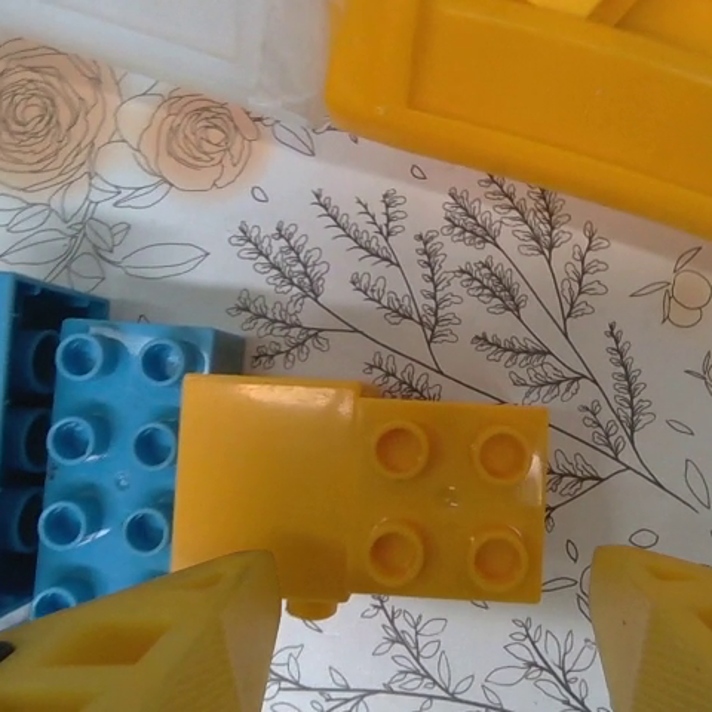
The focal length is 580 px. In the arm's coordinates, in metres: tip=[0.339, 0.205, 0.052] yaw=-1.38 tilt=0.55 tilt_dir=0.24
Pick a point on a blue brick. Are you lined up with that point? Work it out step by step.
Blue brick: at (106, 460)
Spot straight below the gripper: (435, 576)
Offset right in the image ≈ -0.064 m
Offset up in the image ≈ 0.017 m
Image right, in the arm's axes = (cos(yaw), sin(yaw)) = (cos(-1.38), sin(-1.38)) = (0.190, -0.982)
Image up, in the arm's axes = (-sin(yaw), cos(yaw)) = (0.982, 0.190)
Move = offset right × image right + offset up × image up = -0.064 × (0.190, -0.982) + 0.017 × (0.982, 0.190) = (0.005, 0.066) m
New position = tip + move = (0.339, 0.205) + (0.005, 0.066) = (0.344, 0.271) m
Distance to move = √(0.005² + 0.066²) = 0.066 m
Lined up (within 0.02 m)? 0.066 ≥ 0.02, so no
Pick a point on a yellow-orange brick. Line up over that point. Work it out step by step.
Yellow-orange brick: at (358, 497)
Spot straight below the gripper: (435, 576)
Offset right in the image ≈ -0.012 m
Offset up in the image ≈ 0.012 m
Image right, in the arm's axes = (cos(yaw), sin(yaw)) = (cos(-1.38), sin(-1.38)) = (0.190, -0.982)
Image up, in the arm's axes = (-sin(yaw), cos(yaw)) = (0.982, 0.190)
Move = offset right × image right + offset up × image up = -0.012 × (0.190, -0.982) + 0.012 × (0.982, 0.190) = (0.010, 0.014) m
New position = tip + move = (0.339, 0.205) + (0.010, 0.014) = (0.349, 0.219) m
Distance to move = √(0.010² + 0.014²) = 0.017 m
Lined up to begin with (within 0.02 m)? 0.017 < 0.02, so yes
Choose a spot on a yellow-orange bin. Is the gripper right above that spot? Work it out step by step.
Yellow-orange bin: at (602, 110)
Spot straight below the gripper: (435, 576)
Offset right in the image ≈ 0.030 m
Offset up in the image ≈ 0.075 m
Image right, in the arm's axes = (cos(yaw), sin(yaw)) = (cos(-1.38), sin(-1.38)) = (0.190, -0.982)
Image up, in the arm's axes = (-sin(yaw), cos(yaw)) = (0.982, 0.190)
Move = offset right × image right + offset up × image up = 0.030 × (0.190, -0.982) + 0.075 × (0.982, 0.190) = (0.079, -0.015) m
New position = tip + move = (0.339, 0.205) + (0.079, -0.015) = (0.418, 0.190) m
Distance to move = √(0.079² + (-0.015)²) = 0.080 m
Lined up (within 0.02 m)? 0.080 ≥ 0.02, so no
